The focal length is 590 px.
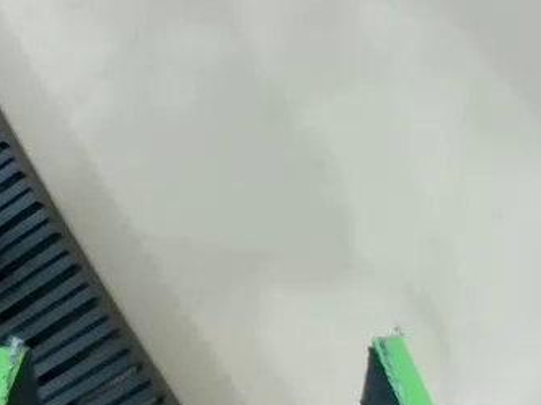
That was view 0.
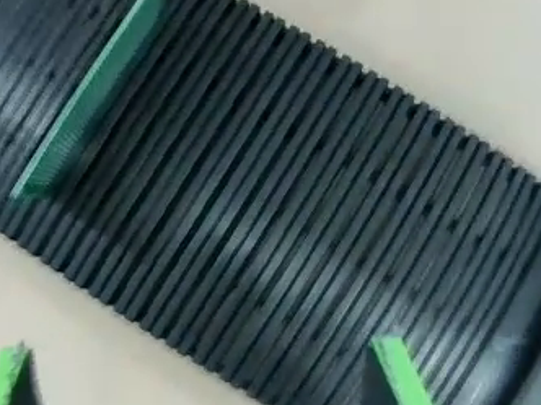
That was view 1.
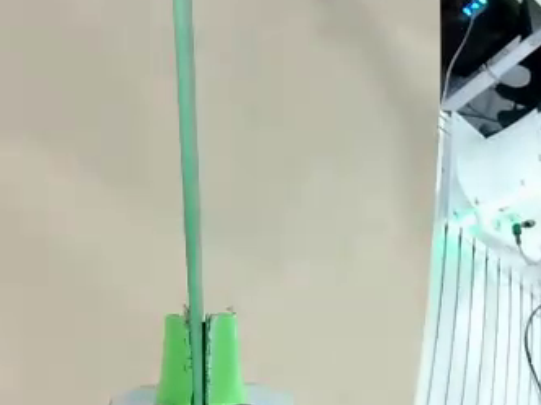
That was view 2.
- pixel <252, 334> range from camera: 14.5 in.
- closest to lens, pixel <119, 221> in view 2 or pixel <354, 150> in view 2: Pixel <119, 221> in view 2.
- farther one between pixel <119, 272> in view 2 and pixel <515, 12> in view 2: Pixel <515, 12> in view 2.
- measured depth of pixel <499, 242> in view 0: 10.3 in.
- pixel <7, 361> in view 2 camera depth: 10.7 in.
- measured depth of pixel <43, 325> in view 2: 11.5 in.
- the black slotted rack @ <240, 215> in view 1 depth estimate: 11.5 in.
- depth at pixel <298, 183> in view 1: 11.5 in.
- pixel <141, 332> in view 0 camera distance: 9.9 in.
